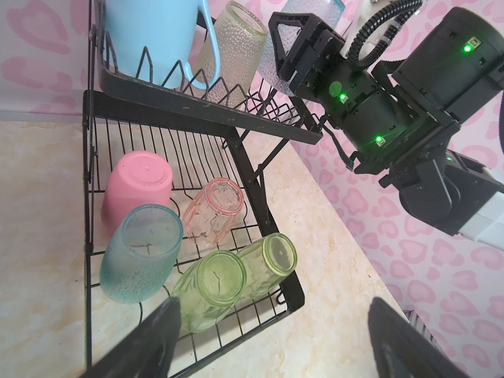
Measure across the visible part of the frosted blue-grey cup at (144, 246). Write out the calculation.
Physical size: about 12.4 cm
Opposite edges: (117, 301), (165, 207)
Size in pixels = sqrt((165 - 117)^2 + (301 - 207)^2) = 106 px
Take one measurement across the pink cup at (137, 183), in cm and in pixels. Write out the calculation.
Physical size: about 9.0 cm
Opposite edges: (103, 202), (170, 167)
Size in pixels = sqrt((170 - 103)^2 + (202 - 167)^2) = 76 px
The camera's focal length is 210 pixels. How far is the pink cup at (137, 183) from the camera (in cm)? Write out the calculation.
Depth = focal length * physical size / size in pixels = 210 * 9.0 / 76 = 24.9 cm
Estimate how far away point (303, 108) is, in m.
0.345
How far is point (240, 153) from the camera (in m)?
0.500
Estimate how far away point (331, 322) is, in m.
0.451
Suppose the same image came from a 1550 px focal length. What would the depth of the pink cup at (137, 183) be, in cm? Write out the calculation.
Depth = focal length * physical size / size in pixels = 1550 * 9.0 / 76 = 183.6 cm
